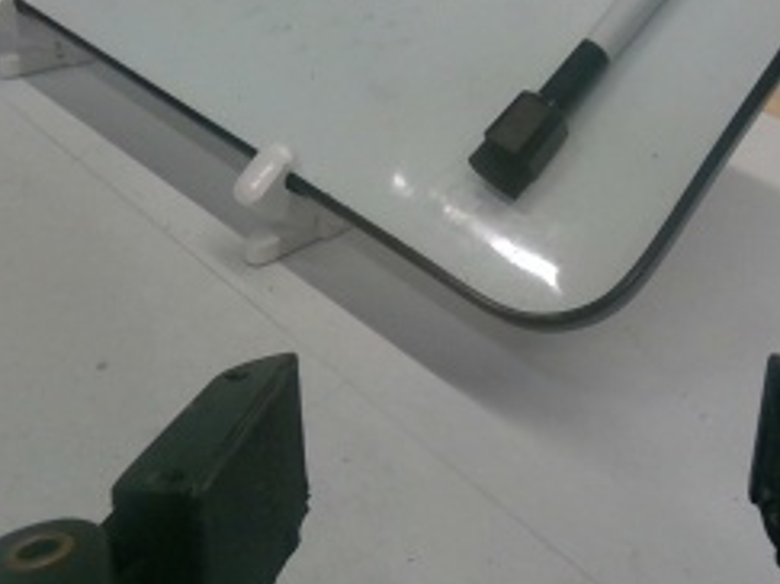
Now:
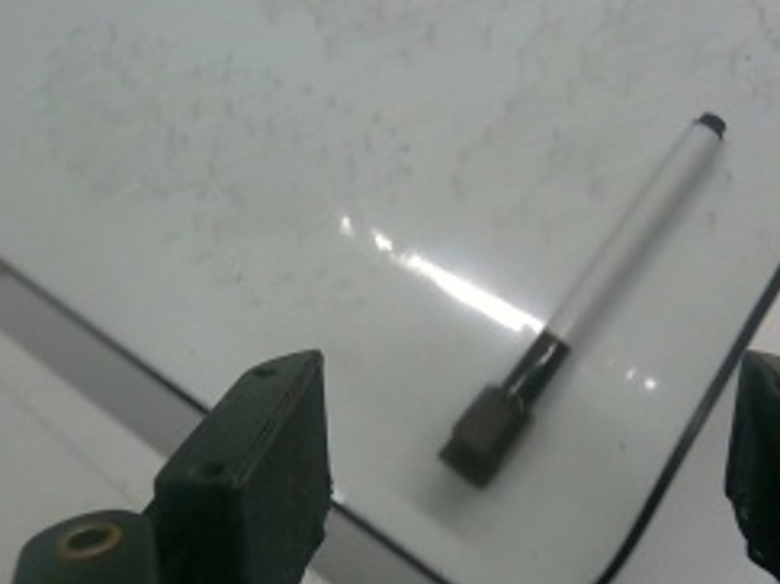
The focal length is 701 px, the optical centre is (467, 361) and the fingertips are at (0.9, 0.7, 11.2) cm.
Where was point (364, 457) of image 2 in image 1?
[395, 177]
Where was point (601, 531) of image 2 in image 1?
[628, 238]
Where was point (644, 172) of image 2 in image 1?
out of view
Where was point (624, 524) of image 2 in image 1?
[653, 229]
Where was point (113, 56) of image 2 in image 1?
out of view
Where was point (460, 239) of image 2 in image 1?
out of view
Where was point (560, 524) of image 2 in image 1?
[586, 231]
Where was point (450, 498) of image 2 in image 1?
[478, 211]
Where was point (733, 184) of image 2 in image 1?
out of view
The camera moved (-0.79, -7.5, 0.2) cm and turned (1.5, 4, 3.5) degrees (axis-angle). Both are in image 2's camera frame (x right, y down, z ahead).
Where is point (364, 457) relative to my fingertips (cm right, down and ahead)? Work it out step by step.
In image 1: (395, 177)
Lens distortion: small
With the camera's turn undone = (395, 177) rotated by (-1.5, -4, -3.5) degrees = (335, 201)
Shift in y = 201 − 457 = -256 px
Pixels from centre = 201 − 361 = -160 px
Depth = (focal length × move down − pixels from centre × move ahead) ÷ shift = (701 × (-7.5) − (-160) × 0.2) ÷ (-256) = (-5257.5 − (-32)) ÷ (-256) = -5225.5 ÷ (-256) = 20.4 cm
Right of the camera = (x − centre x) × depth ÷ focal length = (364 − 467) × 20.4 ÷ 701 = -3.0 cm
Down from the camera = (y − centre y) × depth ÷ focal length = (457 − 361) × 20.4 ÷ 701 = 2.8 cm
From the fingertips = (right, down, depth) − fingertips = (-3.0, 2.8, 20.4) − (0.9, 0.7, 11.2) = (-3.9, 2.1, 9.2) cm
Between the fingers? no
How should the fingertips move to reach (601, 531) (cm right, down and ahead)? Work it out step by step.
In image 1: (628, 238)
Lens distortion: small
With the camera's turn undone = (628, 238) rotated by (-1.5, -4, -3.5) degrees = (570, 250)
Shift in y = 250 − 531 = -281 px
Pixels from centre = 250 − 361 = -111 px
Depth = (focal length × move down − pixels from centre × move ahead) ÷ shift = (701 × (-7.5) − (-111) × 0.2) ÷ (-281) = (-5257.5 − (-22.2)) ÷ (-281) = -5235.3 ÷ (-281) = 18.6 cm
Right of the camera = (x − centre x) × depth ÷ focal length = (601 − 467) × 18.6 ÷ 701 = 3.6 cm
Down from the camera = (y − centre y) × depth ÷ focal length = (531 − 361) × 18.6 ÷ 701 = 4.5 cm
From the fingertips = (right, down, depth) − fingertips = (3.6, 4.5, 18.6) − (0.9, 0.7, 11.2) = (2.7, 3.8, 7.4) cm
Between the fingers? no
